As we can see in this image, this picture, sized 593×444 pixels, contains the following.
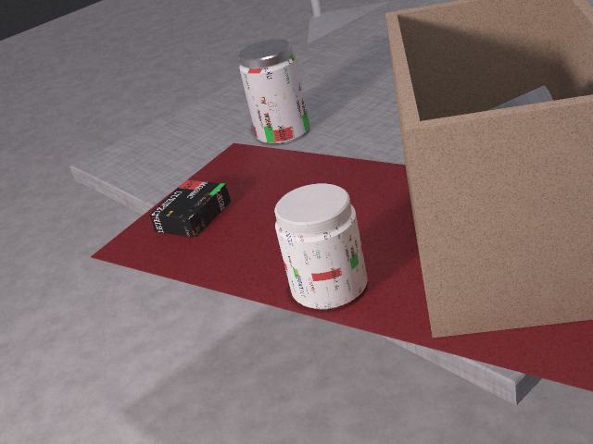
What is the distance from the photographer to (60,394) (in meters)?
1.936

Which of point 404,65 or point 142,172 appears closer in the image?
point 404,65

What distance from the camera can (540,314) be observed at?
2.301 feet

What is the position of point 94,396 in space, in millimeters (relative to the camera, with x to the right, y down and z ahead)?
(-503, 436, 1905)

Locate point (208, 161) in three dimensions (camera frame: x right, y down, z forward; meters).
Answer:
(-0.130, -0.090, 1.135)

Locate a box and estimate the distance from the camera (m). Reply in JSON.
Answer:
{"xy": [190, 208], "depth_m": 0.962}

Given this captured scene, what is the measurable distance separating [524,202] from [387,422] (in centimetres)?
111.2

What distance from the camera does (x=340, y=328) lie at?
6.370 ft

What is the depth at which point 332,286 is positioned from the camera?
765mm

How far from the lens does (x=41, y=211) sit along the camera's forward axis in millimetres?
2815

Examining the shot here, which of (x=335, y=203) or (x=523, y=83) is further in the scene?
(x=523, y=83)

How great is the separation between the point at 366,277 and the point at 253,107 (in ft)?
1.344

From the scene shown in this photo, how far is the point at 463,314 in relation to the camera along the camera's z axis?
70.5 cm

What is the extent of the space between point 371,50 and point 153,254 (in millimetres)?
651

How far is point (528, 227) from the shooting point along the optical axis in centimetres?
65.0

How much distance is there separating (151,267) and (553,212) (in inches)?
18.98

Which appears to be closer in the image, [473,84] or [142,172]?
[473,84]

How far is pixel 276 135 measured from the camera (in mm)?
1124
